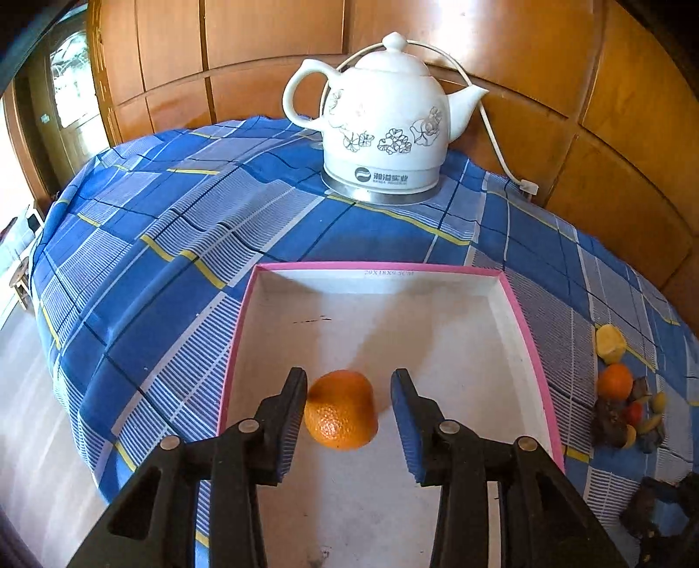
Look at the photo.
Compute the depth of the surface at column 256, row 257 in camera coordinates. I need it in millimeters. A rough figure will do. 228 mm.
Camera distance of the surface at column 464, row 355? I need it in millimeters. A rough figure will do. 174 mm.
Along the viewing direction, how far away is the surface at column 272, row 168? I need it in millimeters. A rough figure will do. 314 mm.
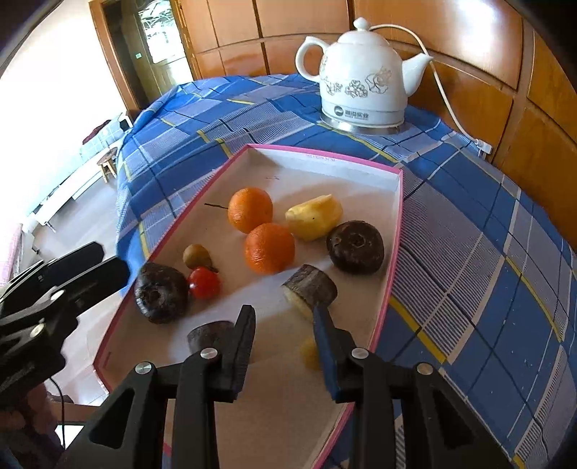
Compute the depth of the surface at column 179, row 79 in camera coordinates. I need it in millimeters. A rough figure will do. 2847 mm.
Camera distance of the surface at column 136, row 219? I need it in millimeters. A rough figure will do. 250 mm.
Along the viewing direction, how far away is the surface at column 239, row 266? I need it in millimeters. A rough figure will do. 189 mm.
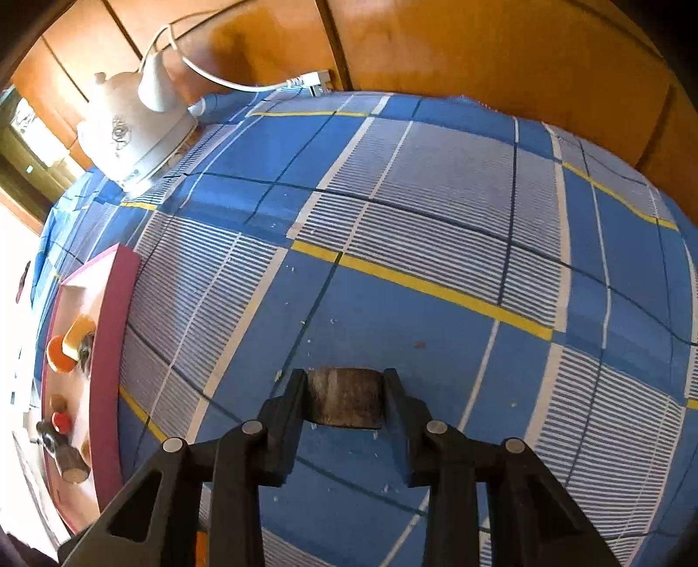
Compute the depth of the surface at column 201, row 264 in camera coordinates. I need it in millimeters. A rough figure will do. 179 mm.
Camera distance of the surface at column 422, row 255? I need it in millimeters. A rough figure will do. 147 mm.
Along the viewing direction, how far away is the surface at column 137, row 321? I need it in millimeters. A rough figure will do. 173 mm.
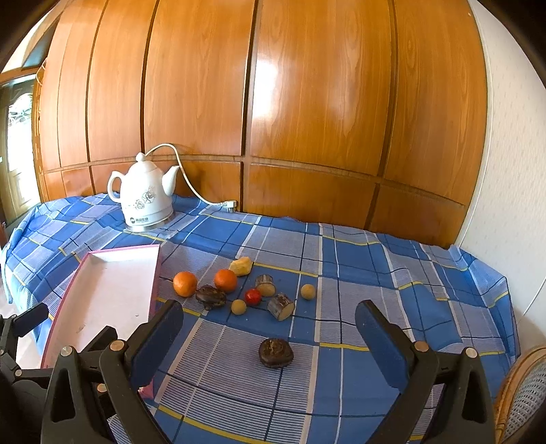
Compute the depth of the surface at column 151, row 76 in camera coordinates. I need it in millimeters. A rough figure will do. 457 mm.
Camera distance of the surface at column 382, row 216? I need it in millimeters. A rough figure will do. 568 mm.
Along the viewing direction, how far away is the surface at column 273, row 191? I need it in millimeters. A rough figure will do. 601 mm.
